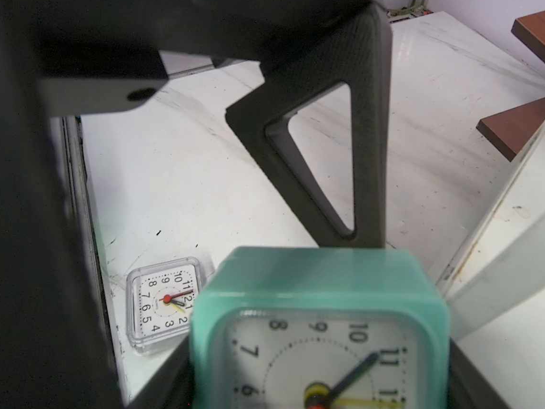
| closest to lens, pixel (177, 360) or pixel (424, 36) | pixel (177, 360) |
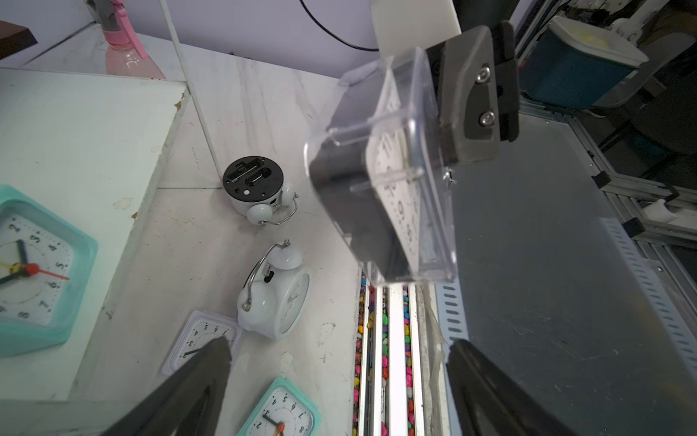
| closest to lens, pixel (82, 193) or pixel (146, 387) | pixel (82, 193) |
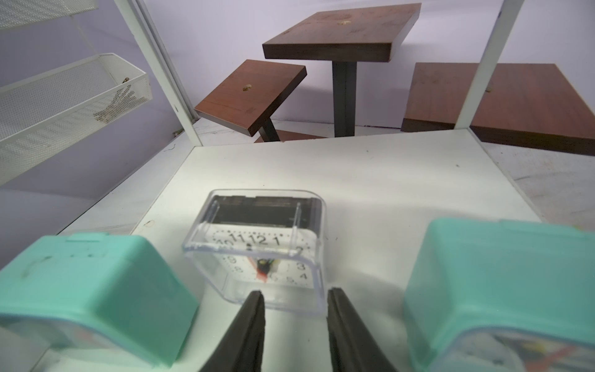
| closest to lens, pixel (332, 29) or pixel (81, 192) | pixel (332, 29) |
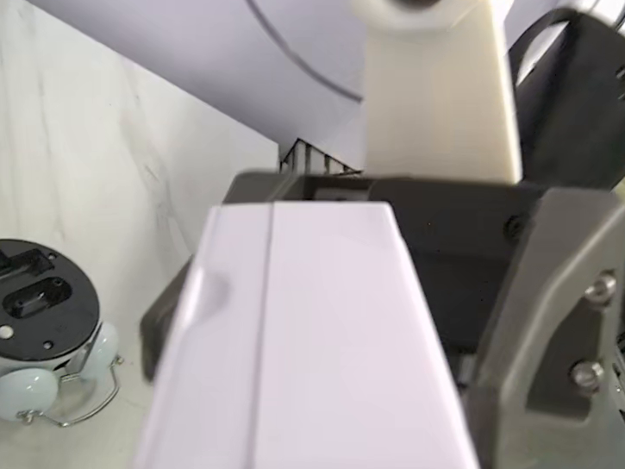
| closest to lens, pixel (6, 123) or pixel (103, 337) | pixel (103, 337) |
